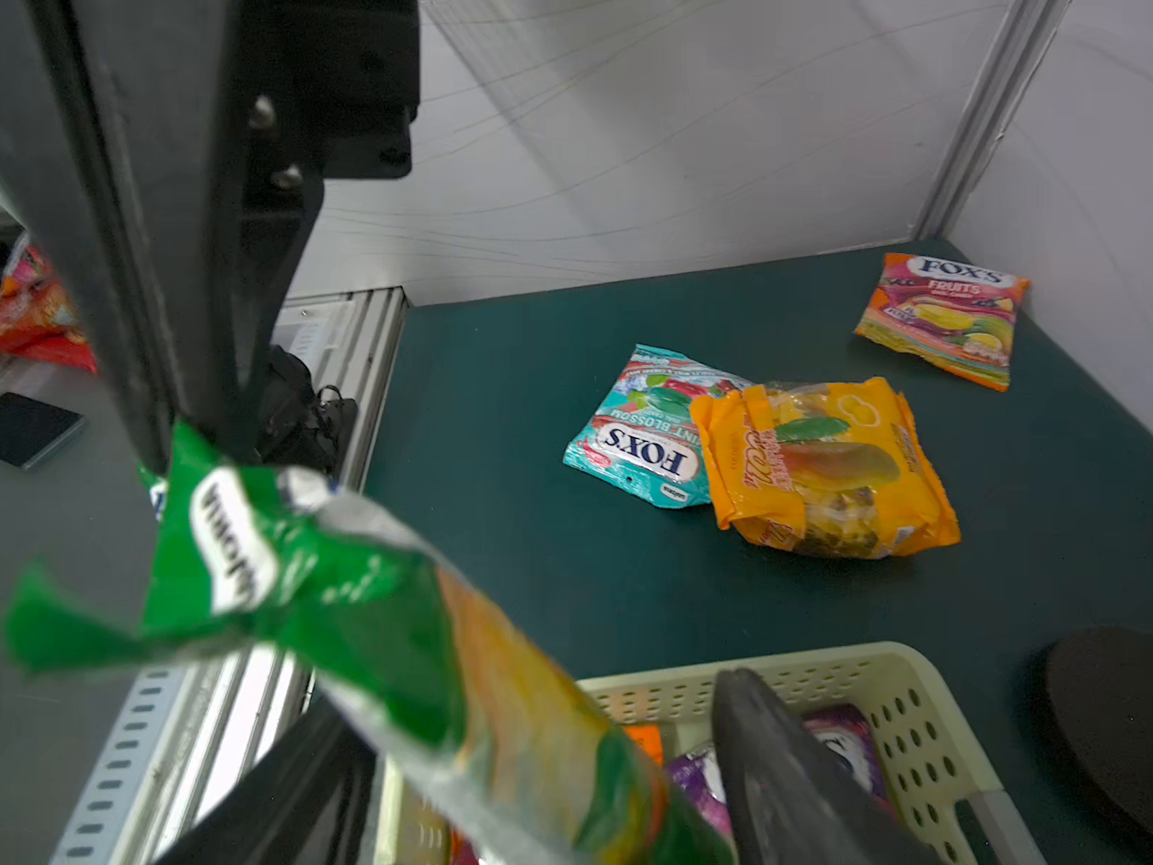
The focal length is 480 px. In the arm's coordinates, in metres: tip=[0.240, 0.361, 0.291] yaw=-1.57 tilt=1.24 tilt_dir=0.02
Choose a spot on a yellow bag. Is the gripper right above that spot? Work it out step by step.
Yellow bag: at (826, 463)
Where the gripper would land: (564, 856)
Gap right in the image ≈ 0.216 m
Gap up in the image ≈ 0.219 m
Image right, in the arm's axes = (cos(yaw), sin(yaw)) = (cos(-1.57), sin(-1.57)) = (0.001, -1.000)
Image up, in the arm's axes = (-sin(yaw), cos(yaw)) = (1.000, 0.001)
Move = gap right × image right + gap up × image up = 0.216 × (0.001, -1.000) + 0.219 × (1.000, 0.001) = (0.219, -0.216) m
Goal = tip + move = (0.240, 0.361) + (0.219, -0.216) = (0.459, 0.145) m
Length of the move = √(0.219² + (-0.216)²) = 0.308 m
Lined up (within 0.02 m)? 0.308 ≥ 0.02, so no
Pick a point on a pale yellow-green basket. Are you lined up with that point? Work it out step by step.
Pale yellow-green basket: at (805, 668)
Where the gripper would land: (564, 856)
Gap right in the image ≈ 0.140 m
Gap up in the image ≈ 0.070 m
Image right, in the arm's axes = (cos(yaw), sin(yaw)) = (cos(-1.57), sin(-1.57)) = (0.001, -1.000)
Image up, in the arm's axes = (-sin(yaw), cos(yaw)) = (1.000, 0.001)
Move = gap right × image right + gap up × image up = 0.140 × (0.001, -1.000) + 0.070 × (1.000, 0.001) = (0.070, -0.140) m
Goal = tip + move = (0.240, 0.361) + (0.070, -0.140) = (0.310, 0.221) m
Length of the move = √(0.070² + (-0.140)²) = 0.157 m
Lined up (within 0.02 m)? 0.157 ≥ 0.02, so no
